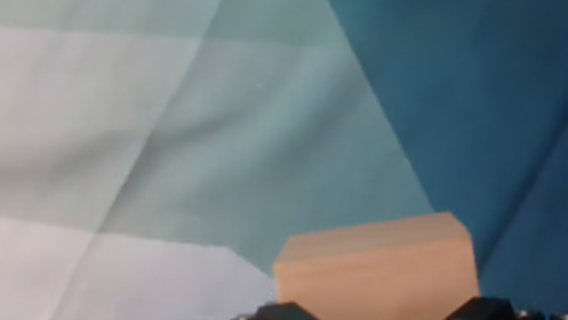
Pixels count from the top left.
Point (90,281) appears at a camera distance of 480 mm.
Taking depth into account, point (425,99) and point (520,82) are 54 mm apart.
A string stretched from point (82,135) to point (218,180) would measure 81 mm.
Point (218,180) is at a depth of 457 mm.
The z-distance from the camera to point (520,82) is 416 mm.
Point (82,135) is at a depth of 466 mm.
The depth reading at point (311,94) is 439 mm.
